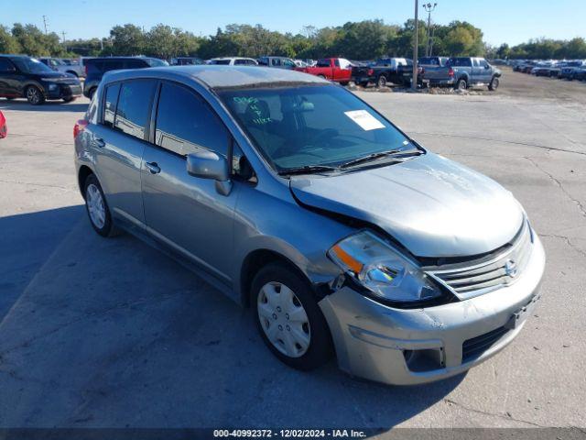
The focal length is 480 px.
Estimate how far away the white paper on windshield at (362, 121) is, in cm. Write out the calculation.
Edge pixels: (344, 112), (385, 127)
True size ≈ 36.4 cm
Size in pixels = √((385 - 344)² + (127 - 112)²) = 44 px
Depth = focal length × true size / size in pixels = 480 × 36.4 / 44 = 397.1 cm
